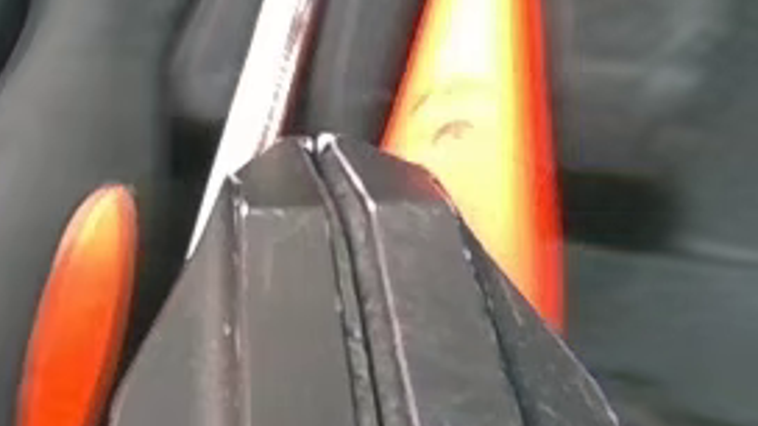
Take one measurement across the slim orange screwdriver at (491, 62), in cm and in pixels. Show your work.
Real size ≈ 1.4 cm
Edges: (405, 69), (547, 58)
Size in the image = √((547 - 405)² + (69 - 58)²) = 142 px
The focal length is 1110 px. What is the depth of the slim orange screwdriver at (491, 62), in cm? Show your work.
Depth = focal length · real size / size in the image = 1110 · 1.4 / 142 = 10.9 cm
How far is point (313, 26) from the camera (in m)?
0.123
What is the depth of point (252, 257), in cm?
7.1
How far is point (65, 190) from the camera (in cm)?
10.7
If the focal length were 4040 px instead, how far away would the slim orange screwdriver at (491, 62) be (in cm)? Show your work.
Depth = focal length · real size / size in the image = 4040 · 1.4 / 142 = 39.8 cm
